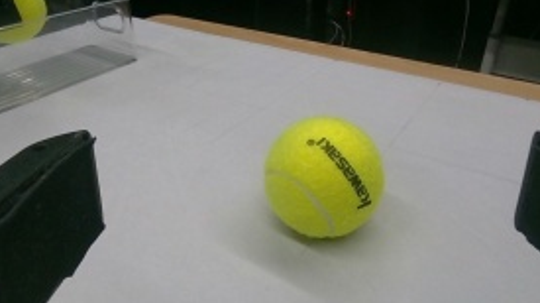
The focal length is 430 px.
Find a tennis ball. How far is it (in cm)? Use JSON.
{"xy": [323, 166], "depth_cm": 20.9}
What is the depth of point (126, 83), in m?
0.439
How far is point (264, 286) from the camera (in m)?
0.212
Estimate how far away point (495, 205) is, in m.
0.266
